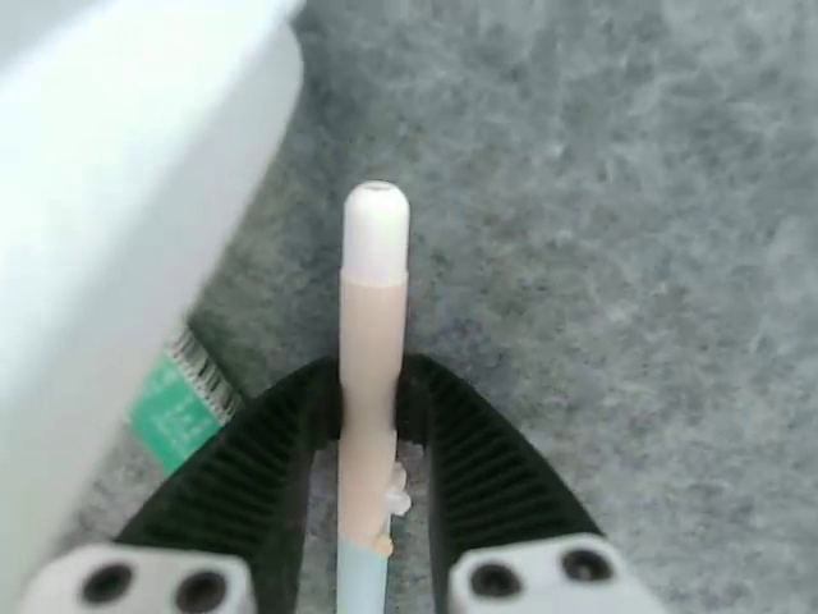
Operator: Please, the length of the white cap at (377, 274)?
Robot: 1.8 centimetres
